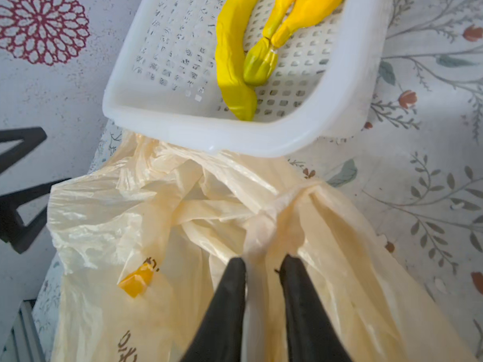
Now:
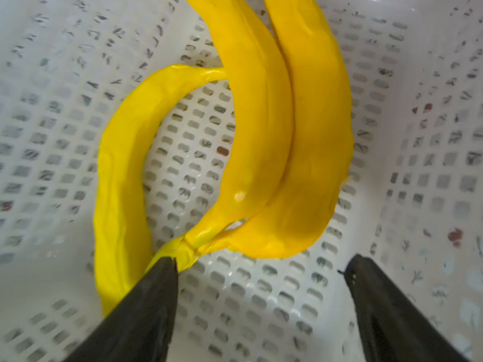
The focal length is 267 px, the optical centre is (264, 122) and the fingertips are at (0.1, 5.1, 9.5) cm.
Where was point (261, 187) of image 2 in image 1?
out of view
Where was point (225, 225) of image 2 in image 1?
[284, 11]
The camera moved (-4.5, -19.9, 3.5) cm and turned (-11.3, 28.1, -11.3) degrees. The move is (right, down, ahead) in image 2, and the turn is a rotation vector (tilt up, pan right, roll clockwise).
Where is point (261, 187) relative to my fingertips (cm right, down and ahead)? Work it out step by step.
Same point in image 1: out of view, so can't triangulate
Depth ≈ 15.8 cm
Right of the camera ≈ -0.2 cm
Down from the camera ≈ 3.6 cm
From the fingertips = (right, down, depth) - fingertips = (-0.2, 3.6, 15.8) - (0.1, 5.1, 9.5) = (-0.3, -1.5, 6.3) cm
Would the fingertips close on that exact spot? no
